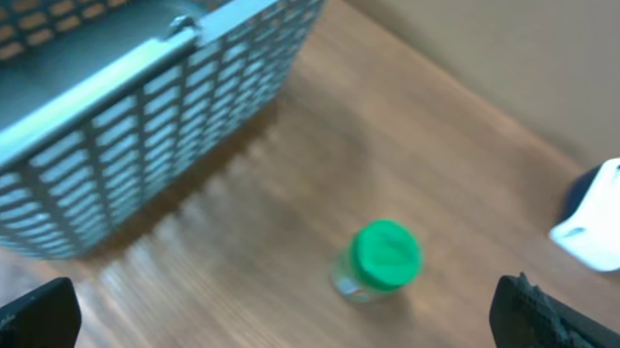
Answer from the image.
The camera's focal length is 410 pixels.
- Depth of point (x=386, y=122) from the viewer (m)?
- About 0.601 m from the camera.
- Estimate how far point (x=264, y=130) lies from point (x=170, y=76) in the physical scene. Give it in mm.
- Estimated: 289 mm.
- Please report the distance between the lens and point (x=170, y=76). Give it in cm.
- Approximately 24.8 cm.
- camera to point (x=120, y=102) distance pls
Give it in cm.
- 21.9 cm or so.
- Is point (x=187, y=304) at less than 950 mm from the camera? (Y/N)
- Y
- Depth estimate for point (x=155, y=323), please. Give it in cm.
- Around 39.3 cm.
